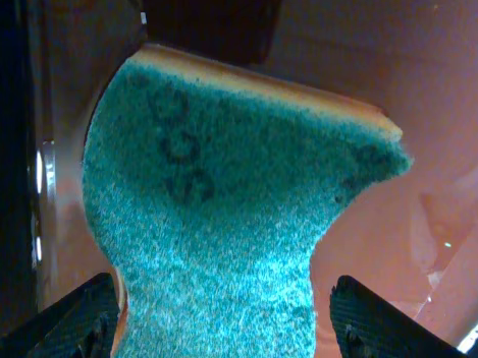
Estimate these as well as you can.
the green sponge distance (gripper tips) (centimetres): 4
